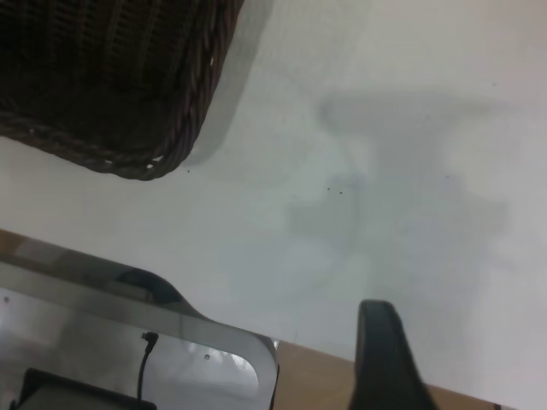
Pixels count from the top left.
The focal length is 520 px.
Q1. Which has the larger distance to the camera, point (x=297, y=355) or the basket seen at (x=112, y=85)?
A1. Point (x=297, y=355).

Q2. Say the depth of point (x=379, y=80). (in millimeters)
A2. About 368 mm.

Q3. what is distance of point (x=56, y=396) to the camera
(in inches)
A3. About 28.6 in.

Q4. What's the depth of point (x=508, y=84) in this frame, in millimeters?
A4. About 363 mm.

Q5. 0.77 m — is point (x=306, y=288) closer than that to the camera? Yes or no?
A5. Yes.

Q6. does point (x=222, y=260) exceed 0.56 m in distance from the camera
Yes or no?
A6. No.

